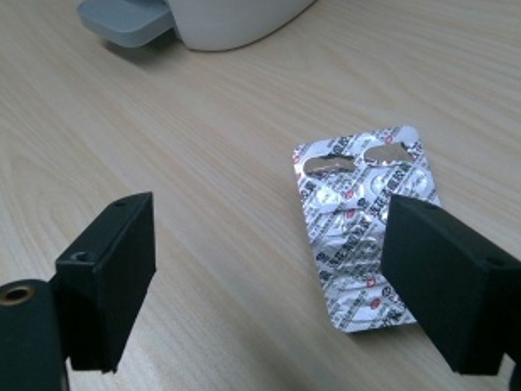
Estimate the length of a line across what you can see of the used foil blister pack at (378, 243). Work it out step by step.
Real size ≈ 8.1 cm
Opposite edges: (357, 136), (394, 324)
Apparent size = √((394 - 357)² + (324 - 136)²) = 192 px
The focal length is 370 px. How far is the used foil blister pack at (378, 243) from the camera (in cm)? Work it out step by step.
Depth = focal length · real size / apparent size = 370 · 8.1 / 192 = 15.6 cm
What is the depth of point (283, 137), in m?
0.20
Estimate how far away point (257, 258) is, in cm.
16.4
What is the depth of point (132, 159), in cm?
20.7
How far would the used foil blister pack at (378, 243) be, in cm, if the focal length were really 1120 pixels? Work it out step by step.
Depth = focal length · real size / apparent size = 1120 · 8.1 / 192 = 47.2 cm
